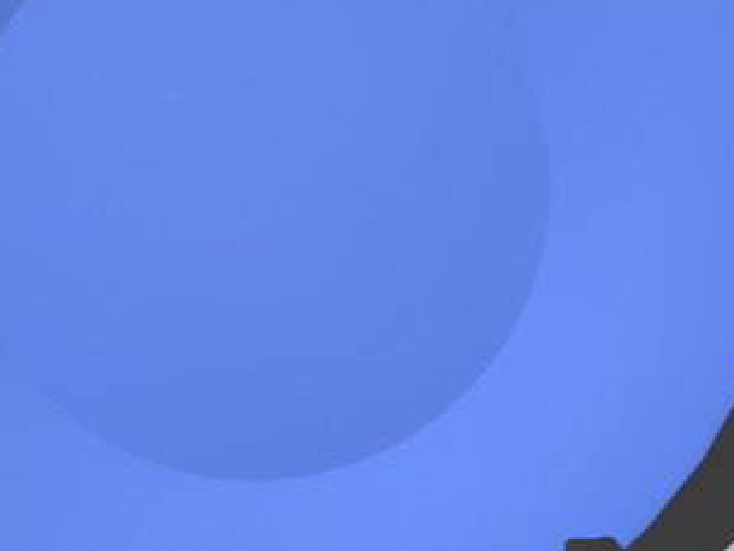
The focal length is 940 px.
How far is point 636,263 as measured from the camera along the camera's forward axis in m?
0.223

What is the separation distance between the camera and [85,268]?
212 mm

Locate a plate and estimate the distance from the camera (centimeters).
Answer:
(241, 169), 21.2 centimeters

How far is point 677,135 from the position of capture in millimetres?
215

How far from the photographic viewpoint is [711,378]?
0.734ft

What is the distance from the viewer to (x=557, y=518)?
9.03 inches

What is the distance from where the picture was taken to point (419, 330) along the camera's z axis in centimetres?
22.6
